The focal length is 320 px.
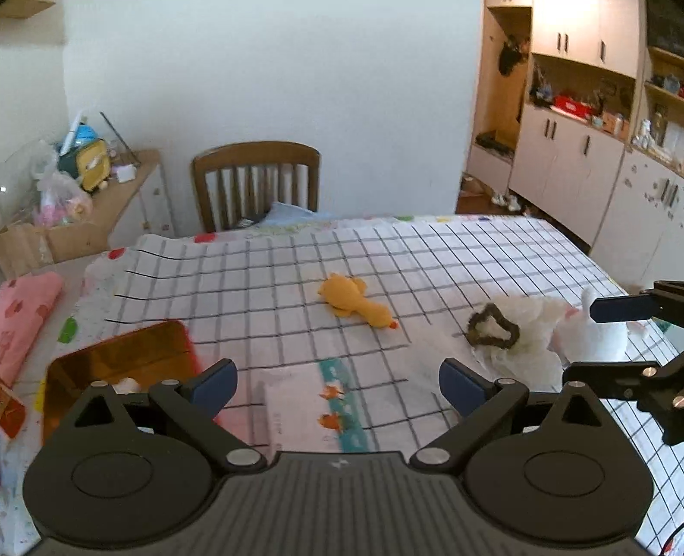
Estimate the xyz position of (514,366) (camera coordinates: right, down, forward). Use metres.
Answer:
(0.203, 0.103, 0.331)

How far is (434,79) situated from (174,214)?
1.19 metres

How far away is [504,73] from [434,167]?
86.54 inches

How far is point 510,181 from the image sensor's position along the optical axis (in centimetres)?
250.8

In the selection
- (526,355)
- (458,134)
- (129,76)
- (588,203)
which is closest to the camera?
(526,355)

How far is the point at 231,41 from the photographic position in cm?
83.3

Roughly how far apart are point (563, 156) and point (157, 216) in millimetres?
2545

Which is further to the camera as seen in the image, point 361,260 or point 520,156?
point 520,156

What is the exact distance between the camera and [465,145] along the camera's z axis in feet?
4.37

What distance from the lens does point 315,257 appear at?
1.708ft

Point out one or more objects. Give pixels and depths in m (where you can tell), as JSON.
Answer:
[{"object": "dark scrunchie", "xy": [493, 332], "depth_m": 0.359}, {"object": "red tin box", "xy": [122, 360], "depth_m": 0.300}, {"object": "flat tissue pack", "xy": [316, 407], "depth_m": 0.287}, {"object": "pink folded cloth", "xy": [23, 308]}, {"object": "checked tablecloth", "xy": [385, 256], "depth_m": 0.532}, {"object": "yellow plush chicken", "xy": [355, 301], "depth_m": 0.411}]

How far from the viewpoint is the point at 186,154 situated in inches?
40.45

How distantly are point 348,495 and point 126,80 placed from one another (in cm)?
127.6

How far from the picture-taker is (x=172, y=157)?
1.01 metres

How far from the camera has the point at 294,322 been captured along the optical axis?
0.41 meters

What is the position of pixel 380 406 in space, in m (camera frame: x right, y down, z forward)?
(0.040, 0.132, 0.313)

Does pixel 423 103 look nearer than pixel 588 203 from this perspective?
Yes

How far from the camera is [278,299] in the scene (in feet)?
1.45
